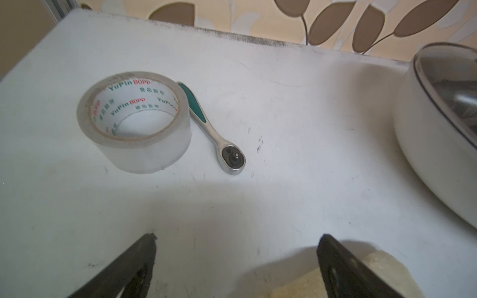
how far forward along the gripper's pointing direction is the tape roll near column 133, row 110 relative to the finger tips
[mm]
Along the tool axis, the tape roll near column 133, row 110 sits beyond the tool tip by 141 mm.
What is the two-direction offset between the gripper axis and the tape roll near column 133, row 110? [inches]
In gripper coordinates, pointing the fingers straight at the tape roll near column 133, row 110 calls for a shift of 5.1 in to the left and 1.4 in up.
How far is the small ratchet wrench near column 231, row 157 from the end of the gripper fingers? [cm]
The small ratchet wrench near column 231, row 157 is located 9.5 cm from the end effector's fingertips.
